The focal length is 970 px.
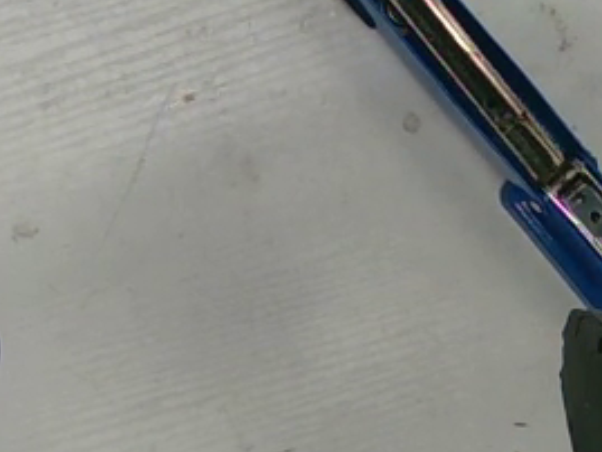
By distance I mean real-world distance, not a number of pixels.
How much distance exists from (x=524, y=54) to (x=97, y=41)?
0.147 metres

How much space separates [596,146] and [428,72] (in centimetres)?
7.3

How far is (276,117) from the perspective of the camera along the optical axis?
33.2cm

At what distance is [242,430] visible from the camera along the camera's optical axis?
0.345 meters

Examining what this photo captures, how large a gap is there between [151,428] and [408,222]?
116mm

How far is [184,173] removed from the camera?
1.088ft

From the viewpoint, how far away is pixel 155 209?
33.2 centimetres

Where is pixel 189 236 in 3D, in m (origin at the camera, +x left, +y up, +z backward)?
(0.038, -0.003, -0.334)

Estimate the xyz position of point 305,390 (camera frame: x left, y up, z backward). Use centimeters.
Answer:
(-0.2, -5.8, -34.5)

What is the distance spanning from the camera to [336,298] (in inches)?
13.47

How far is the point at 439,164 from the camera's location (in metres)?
0.339

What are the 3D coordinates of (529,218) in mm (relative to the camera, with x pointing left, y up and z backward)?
(-79, 3, -334)

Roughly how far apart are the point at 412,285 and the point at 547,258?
0.049 m

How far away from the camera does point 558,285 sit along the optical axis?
349mm

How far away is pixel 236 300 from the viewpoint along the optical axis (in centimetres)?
33.9

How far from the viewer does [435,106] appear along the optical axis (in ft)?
1.105
